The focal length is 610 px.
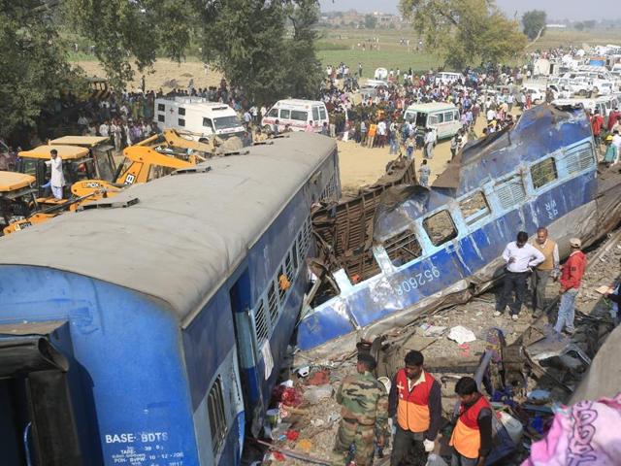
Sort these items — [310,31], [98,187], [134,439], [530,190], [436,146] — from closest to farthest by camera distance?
1. [134,439]
2. [530,190]
3. [98,187]
4. [436,146]
5. [310,31]

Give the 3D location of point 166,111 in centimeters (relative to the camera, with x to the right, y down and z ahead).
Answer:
(-680, -575, 2855)

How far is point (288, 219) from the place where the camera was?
877cm

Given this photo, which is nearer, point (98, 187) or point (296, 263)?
point (296, 263)

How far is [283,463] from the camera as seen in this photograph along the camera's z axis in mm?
7031

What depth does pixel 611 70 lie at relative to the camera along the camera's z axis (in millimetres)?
55281

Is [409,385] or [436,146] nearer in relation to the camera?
[409,385]

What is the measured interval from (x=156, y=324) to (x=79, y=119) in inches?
1053

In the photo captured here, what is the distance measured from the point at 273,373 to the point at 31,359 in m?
4.01

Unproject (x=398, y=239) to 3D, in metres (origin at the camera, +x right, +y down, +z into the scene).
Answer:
(1.45, 0.10, 10.02)

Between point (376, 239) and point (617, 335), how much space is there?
18.6ft

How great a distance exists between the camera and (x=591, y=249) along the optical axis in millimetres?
12586

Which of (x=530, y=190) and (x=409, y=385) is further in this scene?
(x=530, y=190)

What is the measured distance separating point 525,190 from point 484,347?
310 centimetres

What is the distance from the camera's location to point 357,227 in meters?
11.2

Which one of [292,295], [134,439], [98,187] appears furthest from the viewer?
[98,187]

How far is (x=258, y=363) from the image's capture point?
6.84 metres

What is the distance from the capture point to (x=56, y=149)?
1408 cm

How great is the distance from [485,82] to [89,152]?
43831 millimetres

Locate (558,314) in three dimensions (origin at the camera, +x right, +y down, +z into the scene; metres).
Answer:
(3.97, 1.30, 9.68)

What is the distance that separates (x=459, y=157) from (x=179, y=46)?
21338 mm

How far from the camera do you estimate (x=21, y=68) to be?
22.9m

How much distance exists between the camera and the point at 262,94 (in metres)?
35.6
